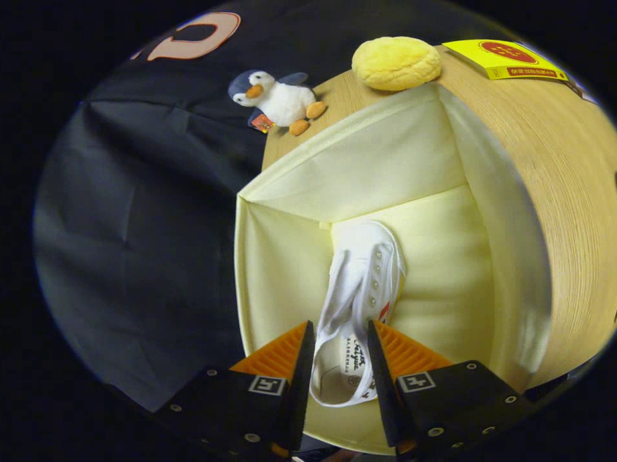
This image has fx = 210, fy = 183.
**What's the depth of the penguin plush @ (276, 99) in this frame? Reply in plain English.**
Relative to the camera, the penguin plush @ (276, 99) sits at a depth of 349 millimeters.

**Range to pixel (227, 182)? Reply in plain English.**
By my estimate, pixel (227, 182) is 784 millimeters from the camera.

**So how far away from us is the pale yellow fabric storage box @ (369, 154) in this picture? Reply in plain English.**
Measured from the camera, the pale yellow fabric storage box @ (369, 154) is 162 millimeters away.

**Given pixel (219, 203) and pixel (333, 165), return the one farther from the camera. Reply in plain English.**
When pixel (219, 203) and pixel (333, 165) are compared by camera distance, the farther is pixel (219, 203).

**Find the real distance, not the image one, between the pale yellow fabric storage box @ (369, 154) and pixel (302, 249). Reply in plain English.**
The segment joining the pale yellow fabric storage box @ (369, 154) and pixel (302, 249) has a length of 153 millimeters.

